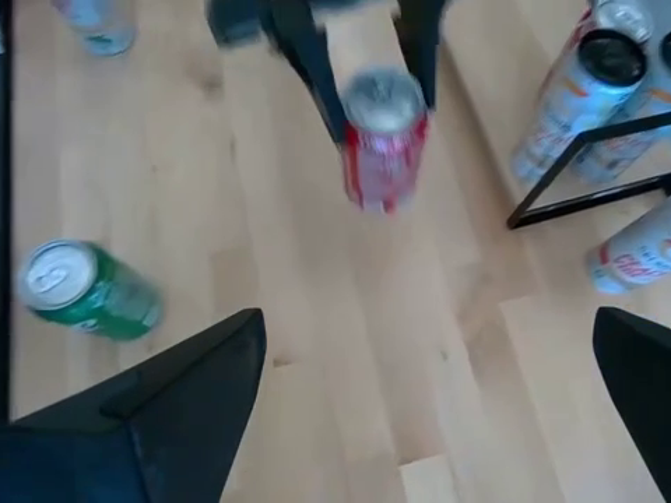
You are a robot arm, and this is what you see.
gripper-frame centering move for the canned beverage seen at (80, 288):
23.7 centimeters left, 8.6 centimeters down
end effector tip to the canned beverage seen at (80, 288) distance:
32.3 centimeters
